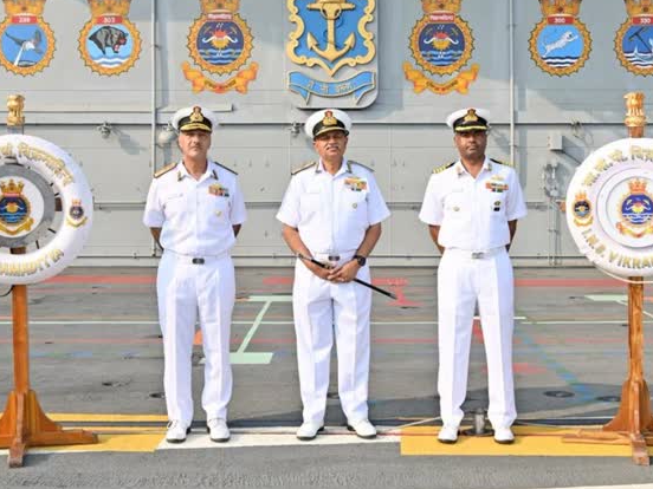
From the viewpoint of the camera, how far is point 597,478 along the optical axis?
5314 mm

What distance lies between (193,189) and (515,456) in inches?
104

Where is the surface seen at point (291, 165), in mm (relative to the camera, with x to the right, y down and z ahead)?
(-778, -1755, 21159)

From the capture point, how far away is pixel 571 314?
513 inches

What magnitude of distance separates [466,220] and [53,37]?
17.2 m

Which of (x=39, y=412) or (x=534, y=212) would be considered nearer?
(x=39, y=412)

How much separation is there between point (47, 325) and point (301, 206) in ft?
22.5

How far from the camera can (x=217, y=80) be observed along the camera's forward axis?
69.2 feet

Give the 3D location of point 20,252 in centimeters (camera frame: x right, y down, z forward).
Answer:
(-195, 5, 607)

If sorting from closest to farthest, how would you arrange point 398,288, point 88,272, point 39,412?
point 39,412 < point 398,288 < point 88,272

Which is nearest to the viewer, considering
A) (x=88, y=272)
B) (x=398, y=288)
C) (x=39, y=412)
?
(x=39, y=412)

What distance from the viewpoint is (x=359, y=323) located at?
625 cm

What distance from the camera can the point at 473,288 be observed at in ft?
20.0

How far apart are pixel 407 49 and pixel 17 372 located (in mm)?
16172

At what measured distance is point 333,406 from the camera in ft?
24.1

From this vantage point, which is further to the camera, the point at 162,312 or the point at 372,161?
the point at 372,161

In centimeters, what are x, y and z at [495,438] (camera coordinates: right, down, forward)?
(108, 124, 606)

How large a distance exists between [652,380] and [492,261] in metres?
3.18

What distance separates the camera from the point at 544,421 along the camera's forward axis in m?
6.76

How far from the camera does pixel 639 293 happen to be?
243 inches

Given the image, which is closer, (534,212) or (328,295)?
(328,295)

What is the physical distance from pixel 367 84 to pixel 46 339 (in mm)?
11594

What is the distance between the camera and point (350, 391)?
630 centimetres
